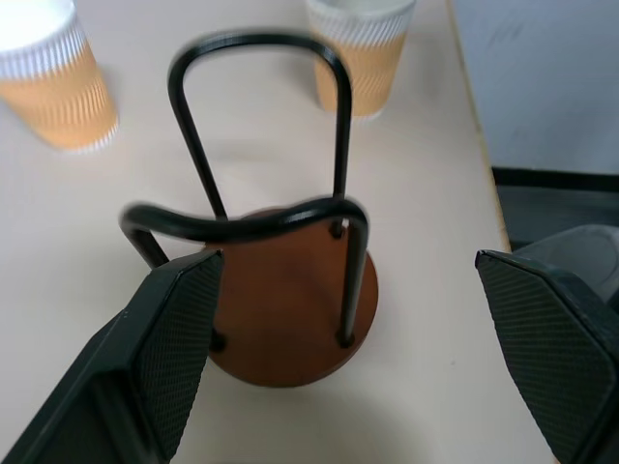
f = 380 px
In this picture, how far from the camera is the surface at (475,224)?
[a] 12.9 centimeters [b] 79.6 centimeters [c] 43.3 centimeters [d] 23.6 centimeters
[d] 23.6 centimeters
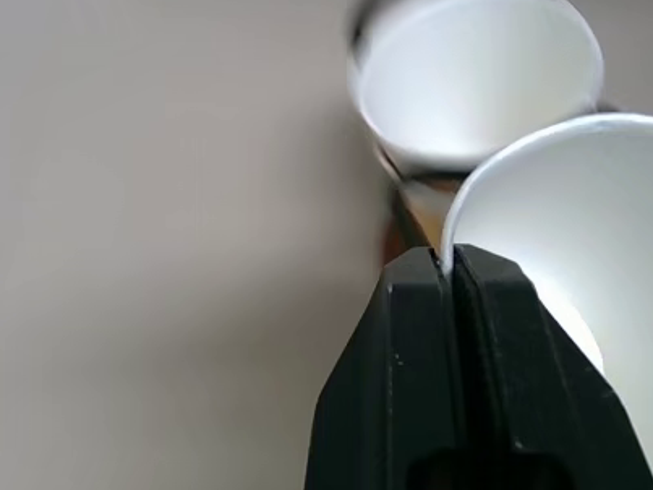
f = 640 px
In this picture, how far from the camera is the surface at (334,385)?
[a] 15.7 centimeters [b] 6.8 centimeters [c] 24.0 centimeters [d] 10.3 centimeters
[b] 6.8 centimeters
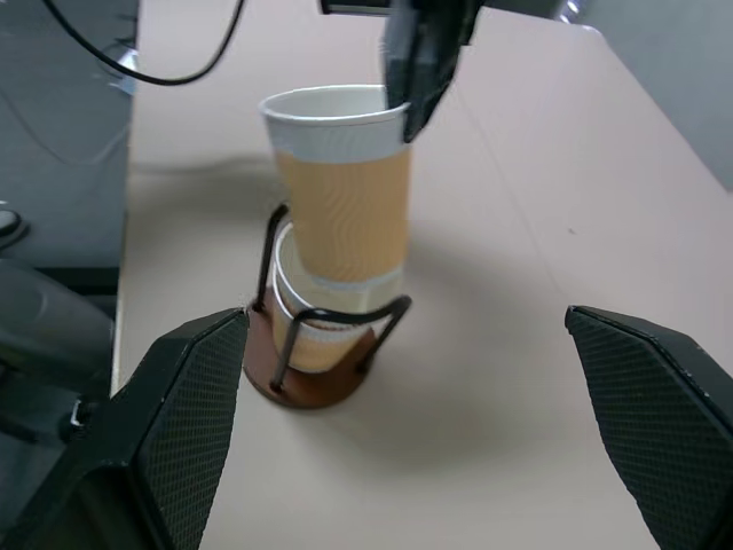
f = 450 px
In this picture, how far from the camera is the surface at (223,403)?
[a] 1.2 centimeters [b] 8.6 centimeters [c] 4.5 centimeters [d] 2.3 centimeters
[b] 8.6 centimeters
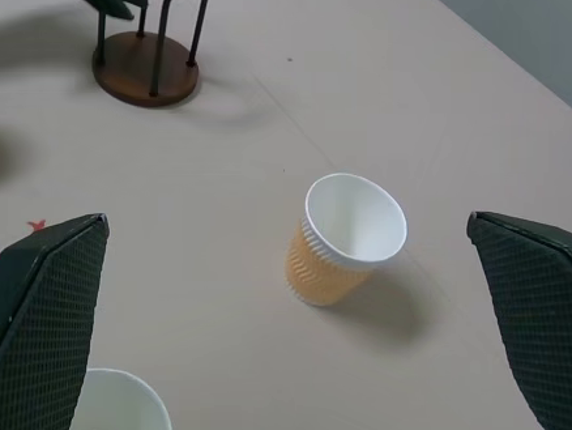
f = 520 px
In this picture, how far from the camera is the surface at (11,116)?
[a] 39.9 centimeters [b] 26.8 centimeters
[a] 39.9 centimeters
